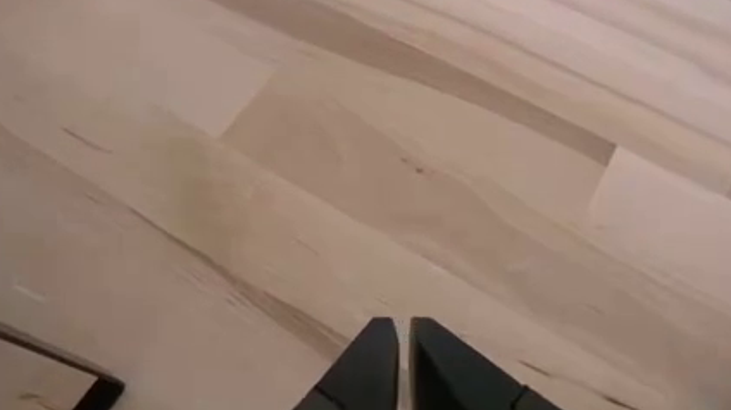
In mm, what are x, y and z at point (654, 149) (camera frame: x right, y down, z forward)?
(129, -25, 253)

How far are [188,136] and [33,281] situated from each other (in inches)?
3.45

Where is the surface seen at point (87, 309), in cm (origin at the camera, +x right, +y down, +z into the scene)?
(-10.9, 4.1, 21.4)

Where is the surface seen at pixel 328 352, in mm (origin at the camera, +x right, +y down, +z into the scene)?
(-14, 56, 208)

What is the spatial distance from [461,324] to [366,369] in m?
0.140

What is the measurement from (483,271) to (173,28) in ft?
0.627

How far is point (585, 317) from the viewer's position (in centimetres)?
21.6

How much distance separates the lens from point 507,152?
25.0cm

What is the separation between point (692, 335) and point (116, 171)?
24.6cm

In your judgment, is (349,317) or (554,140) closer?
(349,317)

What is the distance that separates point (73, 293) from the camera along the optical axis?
0.217 m

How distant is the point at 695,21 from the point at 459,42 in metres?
0.122

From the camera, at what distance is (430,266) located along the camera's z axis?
0.225 meters

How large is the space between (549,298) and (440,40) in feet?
0.450

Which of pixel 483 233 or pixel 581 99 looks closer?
pixel 483 233

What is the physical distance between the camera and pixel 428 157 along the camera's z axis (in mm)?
248

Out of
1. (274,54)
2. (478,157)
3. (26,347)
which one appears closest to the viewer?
(26,347)

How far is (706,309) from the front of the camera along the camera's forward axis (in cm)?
21.8

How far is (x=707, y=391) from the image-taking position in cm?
20.3

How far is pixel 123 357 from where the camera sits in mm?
206

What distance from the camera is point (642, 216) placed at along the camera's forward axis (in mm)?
237

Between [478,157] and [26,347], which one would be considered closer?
[26,347]

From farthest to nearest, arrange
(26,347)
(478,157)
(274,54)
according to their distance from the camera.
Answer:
(274,54) → (478,157) → (26,347)
